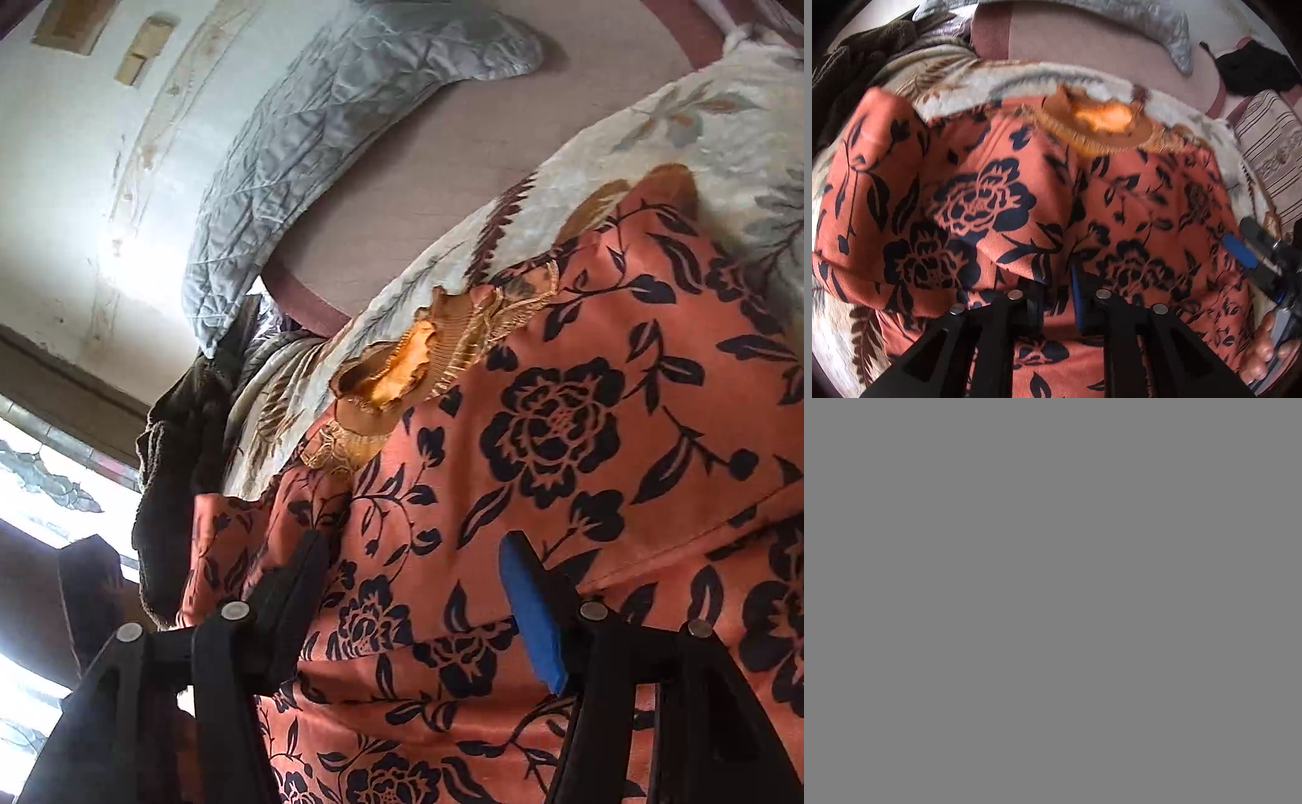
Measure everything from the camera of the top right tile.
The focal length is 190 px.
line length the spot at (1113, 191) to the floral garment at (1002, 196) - 5 inches
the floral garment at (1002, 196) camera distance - 5 inches
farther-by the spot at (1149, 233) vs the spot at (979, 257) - 2 inches
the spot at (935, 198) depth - 5 inches
